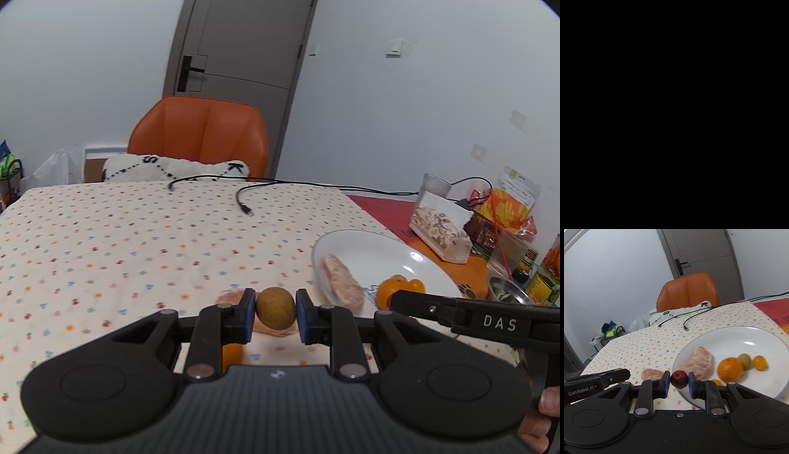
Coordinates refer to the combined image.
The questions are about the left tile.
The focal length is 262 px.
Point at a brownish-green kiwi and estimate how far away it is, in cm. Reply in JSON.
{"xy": [275, 308], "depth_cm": 13.2}
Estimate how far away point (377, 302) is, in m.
0.265
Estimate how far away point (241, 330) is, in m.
0.098
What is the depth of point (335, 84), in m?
1.276
